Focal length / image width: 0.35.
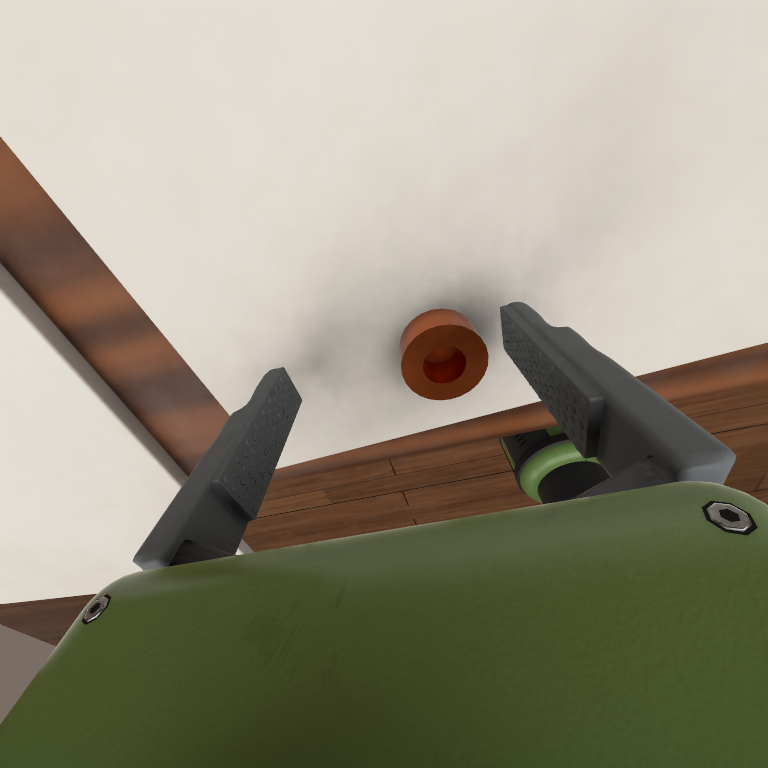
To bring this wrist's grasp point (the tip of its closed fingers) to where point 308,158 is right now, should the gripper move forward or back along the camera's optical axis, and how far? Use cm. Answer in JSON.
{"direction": "back", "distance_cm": 2.3}

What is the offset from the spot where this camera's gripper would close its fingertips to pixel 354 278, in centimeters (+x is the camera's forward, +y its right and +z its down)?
(0.3, -1.8, -4.0)

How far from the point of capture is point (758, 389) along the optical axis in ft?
3.659

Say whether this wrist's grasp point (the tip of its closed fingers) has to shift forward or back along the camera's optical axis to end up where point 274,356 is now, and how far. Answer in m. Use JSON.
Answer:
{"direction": "forward", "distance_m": 0.028}

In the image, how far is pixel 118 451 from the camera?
0.711ft

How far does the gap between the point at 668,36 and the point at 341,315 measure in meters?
0.158

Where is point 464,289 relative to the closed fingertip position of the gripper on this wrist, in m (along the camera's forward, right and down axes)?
(0.006, 0.037, -0.035)

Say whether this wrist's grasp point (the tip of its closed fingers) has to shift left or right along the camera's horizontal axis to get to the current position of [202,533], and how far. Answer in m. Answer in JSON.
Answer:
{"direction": "left", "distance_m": 0.055}

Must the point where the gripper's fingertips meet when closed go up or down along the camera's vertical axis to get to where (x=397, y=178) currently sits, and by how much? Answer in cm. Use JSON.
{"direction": "up", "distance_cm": 7.4}

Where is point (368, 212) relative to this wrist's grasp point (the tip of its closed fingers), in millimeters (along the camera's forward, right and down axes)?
(-12, -11, -64)

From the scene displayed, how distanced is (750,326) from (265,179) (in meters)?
0.258

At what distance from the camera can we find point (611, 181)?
4.99 inches

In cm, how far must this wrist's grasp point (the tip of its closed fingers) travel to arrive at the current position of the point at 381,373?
3.5

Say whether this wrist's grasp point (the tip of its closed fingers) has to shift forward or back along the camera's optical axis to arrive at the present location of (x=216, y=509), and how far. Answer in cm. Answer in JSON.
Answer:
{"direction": "back", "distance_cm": 5.4}

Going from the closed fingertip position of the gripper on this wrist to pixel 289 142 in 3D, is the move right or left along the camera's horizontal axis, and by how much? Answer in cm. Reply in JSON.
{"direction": "left", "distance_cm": 4.2}

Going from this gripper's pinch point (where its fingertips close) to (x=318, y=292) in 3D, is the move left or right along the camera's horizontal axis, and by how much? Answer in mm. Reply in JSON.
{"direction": "left", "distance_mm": 37}

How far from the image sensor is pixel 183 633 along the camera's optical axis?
0.142ft

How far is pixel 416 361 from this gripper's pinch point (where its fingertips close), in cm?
1.3

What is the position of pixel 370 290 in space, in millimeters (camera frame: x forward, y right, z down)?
(152, -7, -48)

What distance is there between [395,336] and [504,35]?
0.390 ft
